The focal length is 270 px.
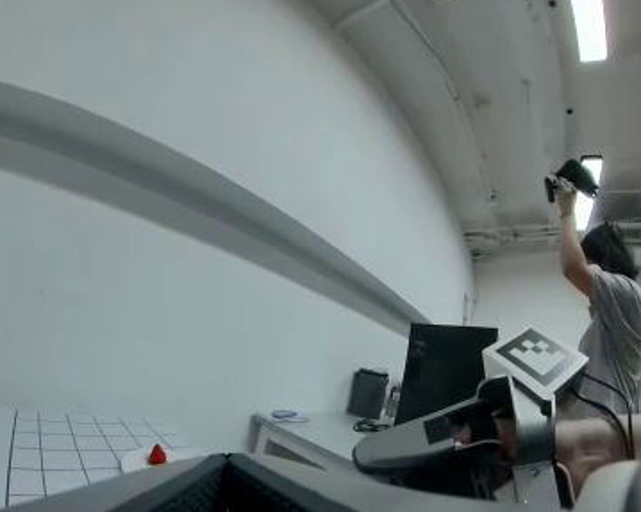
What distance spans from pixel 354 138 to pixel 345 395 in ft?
4.454

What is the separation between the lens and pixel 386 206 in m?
1.666

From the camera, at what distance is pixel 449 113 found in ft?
7.889

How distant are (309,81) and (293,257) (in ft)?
2.715

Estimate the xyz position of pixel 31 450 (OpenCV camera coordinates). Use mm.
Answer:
(-426, 278, 178)

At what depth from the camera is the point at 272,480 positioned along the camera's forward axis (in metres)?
0.069

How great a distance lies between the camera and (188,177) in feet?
2.364

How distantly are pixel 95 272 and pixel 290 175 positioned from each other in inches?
27.55

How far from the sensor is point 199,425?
0.668m

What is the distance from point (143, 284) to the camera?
2.005 feet

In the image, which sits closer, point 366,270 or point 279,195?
point 279,195

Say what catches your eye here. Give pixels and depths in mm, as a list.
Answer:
- strawberry (154, 455): 317 mm

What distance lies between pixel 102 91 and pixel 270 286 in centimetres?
79.4

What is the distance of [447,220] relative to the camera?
3.198 meters

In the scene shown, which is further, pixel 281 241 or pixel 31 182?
pixel 281 241

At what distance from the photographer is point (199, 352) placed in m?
0.714

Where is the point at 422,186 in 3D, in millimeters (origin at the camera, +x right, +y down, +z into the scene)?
(880, -610, 2453)

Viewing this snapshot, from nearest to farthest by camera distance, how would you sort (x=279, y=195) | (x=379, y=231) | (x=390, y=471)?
(x=390, y=471) → (x=279, y=195) → (x=379, y=231)
